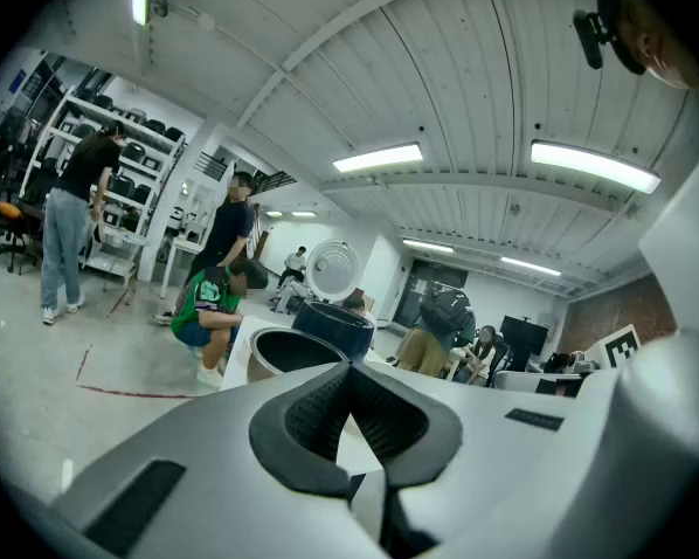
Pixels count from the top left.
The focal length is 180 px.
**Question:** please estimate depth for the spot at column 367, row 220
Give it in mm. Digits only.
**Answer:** 4202

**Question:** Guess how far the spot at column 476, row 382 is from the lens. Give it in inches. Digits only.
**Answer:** 68.4

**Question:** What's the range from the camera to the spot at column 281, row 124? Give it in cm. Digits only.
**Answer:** 203.7

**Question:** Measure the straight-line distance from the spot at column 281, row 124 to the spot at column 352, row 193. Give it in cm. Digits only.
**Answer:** 195.6

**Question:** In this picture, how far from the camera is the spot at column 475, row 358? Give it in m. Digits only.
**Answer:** 1.824

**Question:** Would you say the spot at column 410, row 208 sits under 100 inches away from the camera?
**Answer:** no

